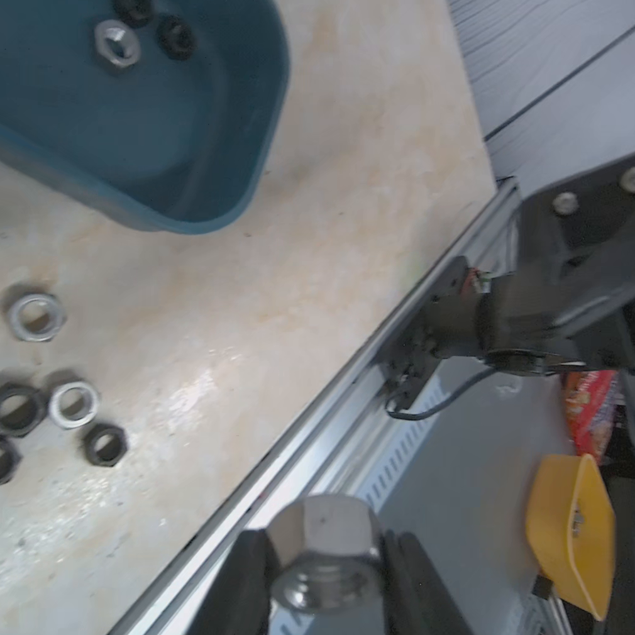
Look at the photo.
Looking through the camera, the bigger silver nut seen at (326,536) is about 8.1 cm away.
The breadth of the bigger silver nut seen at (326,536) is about 2.0 cm.
